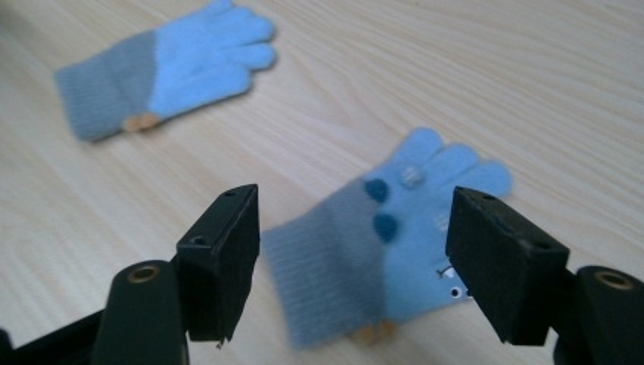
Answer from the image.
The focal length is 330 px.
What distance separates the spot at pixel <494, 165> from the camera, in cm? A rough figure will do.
Depth: 17 cm.
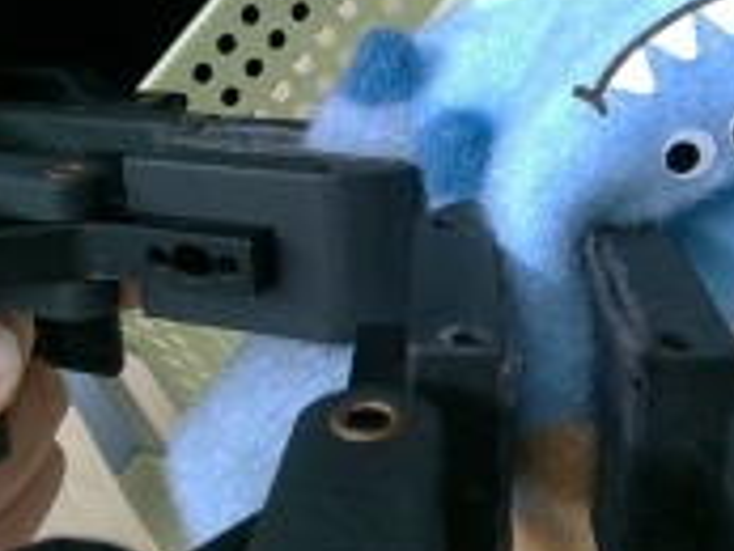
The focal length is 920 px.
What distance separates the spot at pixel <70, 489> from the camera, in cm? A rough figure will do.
Depth: 41 cm.
